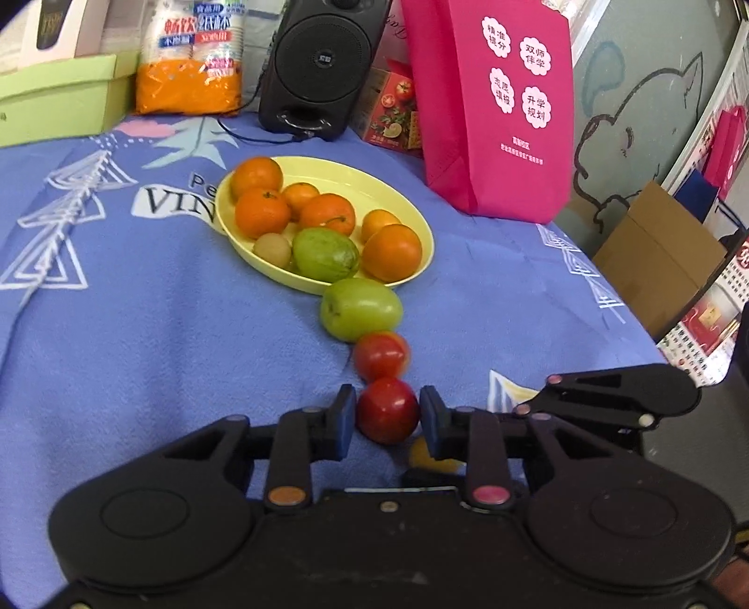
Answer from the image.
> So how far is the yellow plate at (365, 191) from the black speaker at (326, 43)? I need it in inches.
about 7.9 inches
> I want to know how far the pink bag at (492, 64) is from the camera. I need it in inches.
about 15.0 inches
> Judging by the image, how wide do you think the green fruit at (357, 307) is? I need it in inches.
about 1.8 inches
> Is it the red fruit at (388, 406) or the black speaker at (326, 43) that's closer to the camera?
the red fruit
